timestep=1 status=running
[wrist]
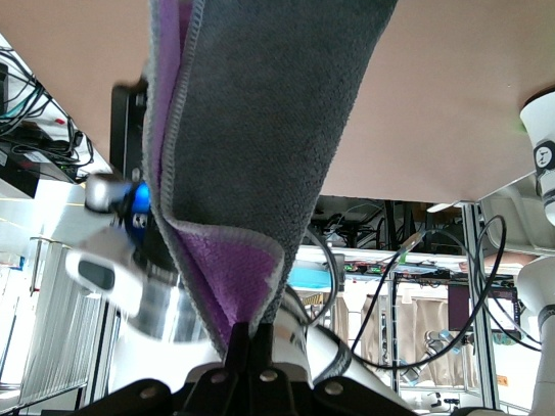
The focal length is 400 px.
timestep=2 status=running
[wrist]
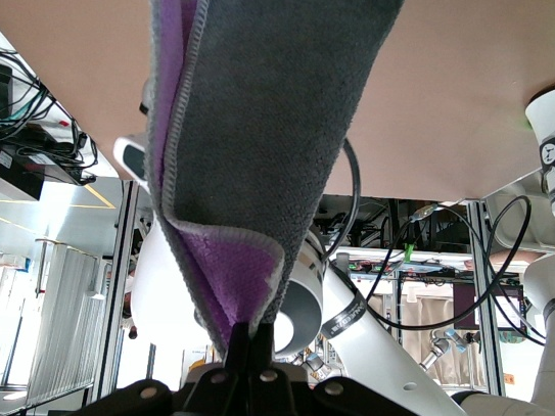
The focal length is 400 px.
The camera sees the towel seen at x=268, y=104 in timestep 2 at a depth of 158mm.
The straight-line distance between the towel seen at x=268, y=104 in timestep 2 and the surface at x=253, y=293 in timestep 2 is 75mm.
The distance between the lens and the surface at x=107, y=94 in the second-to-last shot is 791mm.
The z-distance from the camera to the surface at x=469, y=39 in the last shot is 587mm.
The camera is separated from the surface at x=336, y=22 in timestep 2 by 157mm.
